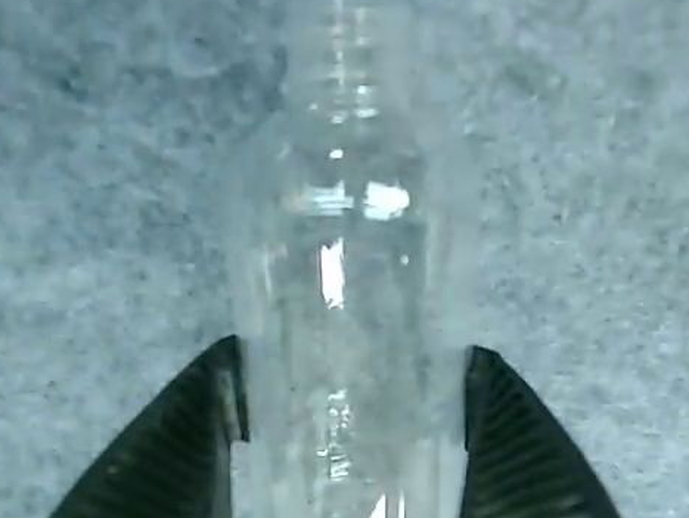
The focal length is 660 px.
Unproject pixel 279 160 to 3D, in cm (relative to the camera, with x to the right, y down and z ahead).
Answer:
(-1.1, -1.7, 11.8)

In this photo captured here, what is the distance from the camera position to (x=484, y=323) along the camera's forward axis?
137 mm

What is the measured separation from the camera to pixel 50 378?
15.2cm

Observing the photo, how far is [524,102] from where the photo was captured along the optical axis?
4.56 inches

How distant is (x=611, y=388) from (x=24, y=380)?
0.13 meters

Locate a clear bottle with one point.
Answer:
[338,256]

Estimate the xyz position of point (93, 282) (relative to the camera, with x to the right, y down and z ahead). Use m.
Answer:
(-0.051, 0.005, 0.140)

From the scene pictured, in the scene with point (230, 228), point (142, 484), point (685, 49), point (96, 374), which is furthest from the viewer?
point (96, 374)

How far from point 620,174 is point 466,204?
1.13 inches

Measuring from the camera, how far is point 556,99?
11.5 centimetres

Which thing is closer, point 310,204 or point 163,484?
point 163,484

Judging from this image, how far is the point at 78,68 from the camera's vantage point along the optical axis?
0.12 meters

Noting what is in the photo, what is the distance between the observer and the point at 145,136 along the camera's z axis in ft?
0.41

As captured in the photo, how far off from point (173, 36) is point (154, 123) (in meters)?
0.02

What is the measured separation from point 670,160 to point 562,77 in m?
0.03

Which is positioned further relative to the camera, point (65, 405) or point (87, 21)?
point (65, 405)

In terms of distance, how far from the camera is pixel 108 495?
0.09 meters

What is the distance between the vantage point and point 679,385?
0.14m
